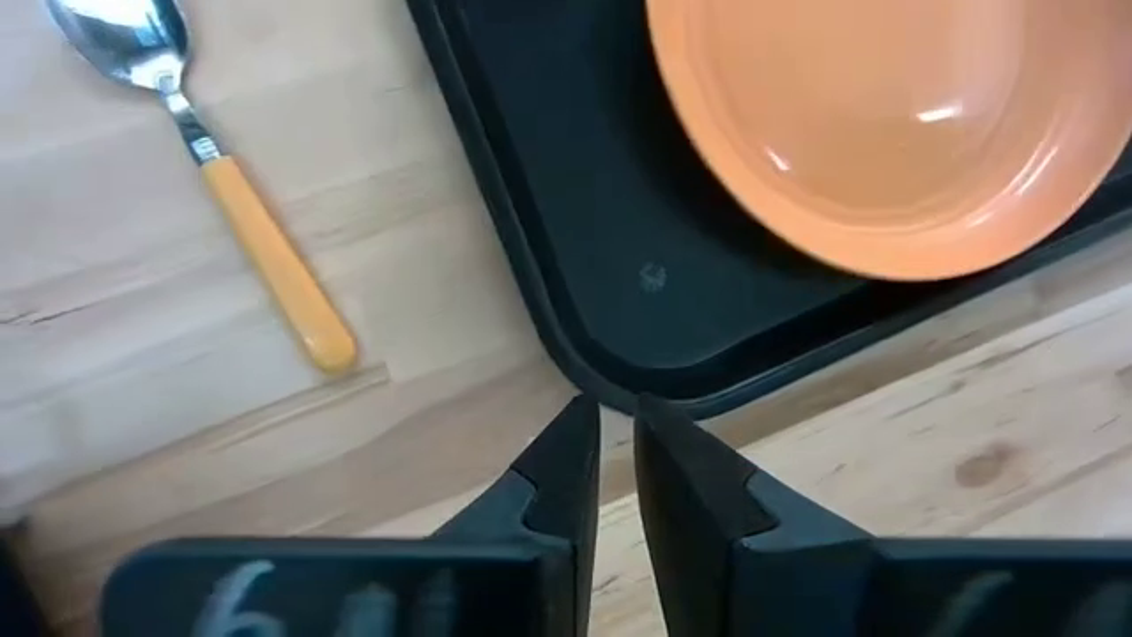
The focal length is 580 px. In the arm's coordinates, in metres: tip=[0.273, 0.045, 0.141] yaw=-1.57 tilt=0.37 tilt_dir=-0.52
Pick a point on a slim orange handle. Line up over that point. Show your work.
Slim orange handle: pixel (301, 298)
Spot straight below the gripper: (529, 354)
Offset right in the image: about -0.098 m
Offset up in the image: about 0.026 m
Image right, in the arm's axes = (cos(yaw), sin(yaw)) = (cos(-1.57), sin(-1.57)) = (0.001, -1.000)
Image up, in the arm's axes = (-sin(yaw), cos(yaw)) = (1.000, 0.001)
Move = offset right * image right + offset up * image up = -0.098 * (0.001, -1.000) + 0.026 * (1.000, 0.001) = (0.026, 0.098) m
New position = tip + move = (0.273, 0.045) + (0.026, 0.098) = (0.299, 0.143) m
Length of the move = sqrt(0.026^2 + 0.098^2) = 0.101 m
Already lined up (within 0.02 m)? 0.101 >= 0.02, so no
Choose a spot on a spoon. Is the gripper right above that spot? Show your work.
Spoon: pixel (128, 34)
Spot straight below the gripper: (529, 354)
Offset right in the image: about -0.158 m
Offset up in the image: about 0.129 m
Image right, in the arm's axes = (cos(yaw), sin(yaw)) = (cos(-1.57), sin(-1.57)) = (0.001, -1.000)
Image up, in the arm's axes = (-sin(yaw), cos(yaw)) = (1.000, 0.001)
Move = offset right * image right + offset up * image up = -0.158 * (0.001, -1.000) + 0.129 * (1.000, 0.001) = (0.129, 0.158) m
New position = tip + move = (0.273, 0.045) + (0.129, 0.158) = (0.402, 0.203) m
Length of the move = sqrt(0.129^2 + 0.158^2) = 0.204 m
Lined up (within 0.02 m)? 0.204 >= 0.02, so no
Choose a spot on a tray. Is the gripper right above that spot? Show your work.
Tray: pixel (685, 312)
Spot straight below the gripper: (529, 354)
Offset right in the image: about 0.074 m
Offset up in the image: about 0.019 m
Image right, in the arm's axes = (cos(yaw), sin(yaw)) = (cos(-1.57), sin(-1.57)) = (0.001, -1.000)
Image up, in the arm's axes = (-sin(yaw), cos(yaw)) = (1.000, 0.001)
Move = offset right * image right + offset up * image up = 0.074 * (0.001, -1.000) + 0.019 * (1.000, 0.001) = (0.019, -0.074) m
New position = tip + move = (0.273, 0.045) + (0.019, -0.074) = (0.292, -0.029) m
Length of the move = sqrt(0.019^2 + (-0.074)^2) = 0.076 m
Lined up (within 0.02 m)? 0.076 >= 0.02, so no
